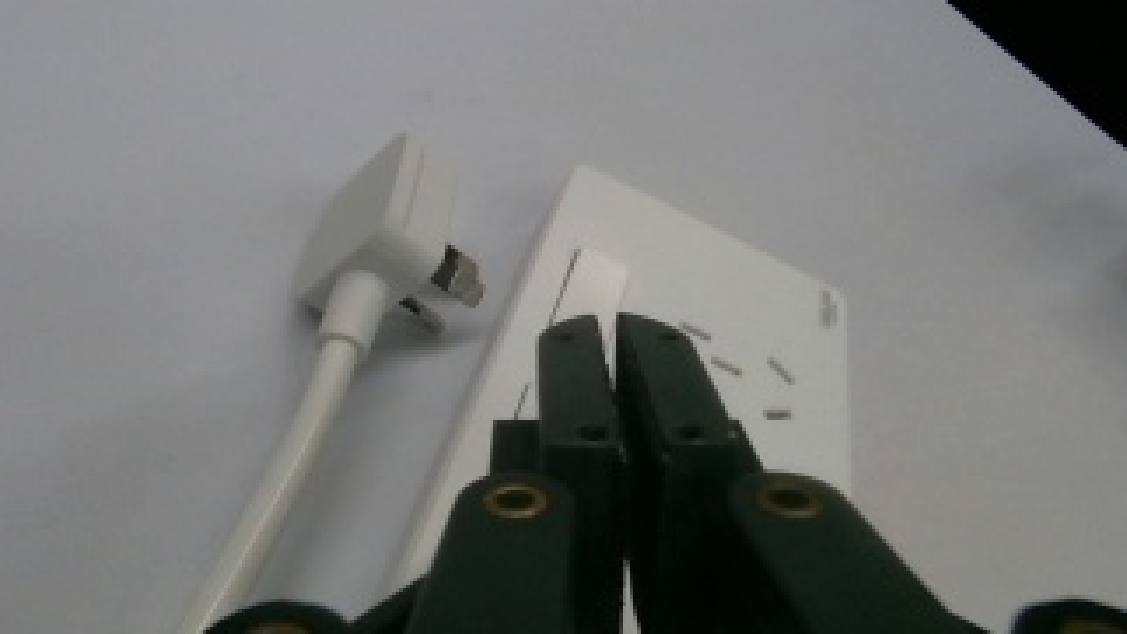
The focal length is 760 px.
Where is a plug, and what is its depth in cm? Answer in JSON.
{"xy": [383, 253], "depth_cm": 15.3}
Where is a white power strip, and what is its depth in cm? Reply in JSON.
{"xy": [628, 257], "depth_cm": 18.7}
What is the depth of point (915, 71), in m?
0.396
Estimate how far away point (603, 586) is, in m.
0.079
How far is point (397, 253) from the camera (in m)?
0.154
